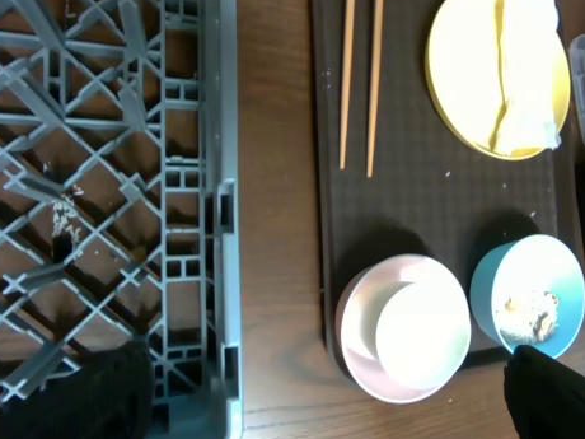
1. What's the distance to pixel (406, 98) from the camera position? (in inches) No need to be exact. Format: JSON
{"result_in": 15}
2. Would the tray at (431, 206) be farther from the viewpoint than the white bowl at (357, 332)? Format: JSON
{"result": true}
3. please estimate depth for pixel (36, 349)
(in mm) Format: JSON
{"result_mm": 299}
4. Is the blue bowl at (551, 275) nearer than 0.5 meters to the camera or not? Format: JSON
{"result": true}
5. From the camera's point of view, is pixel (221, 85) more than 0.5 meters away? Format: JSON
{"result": false}
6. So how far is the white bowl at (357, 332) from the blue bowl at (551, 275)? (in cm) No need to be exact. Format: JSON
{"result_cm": 24}
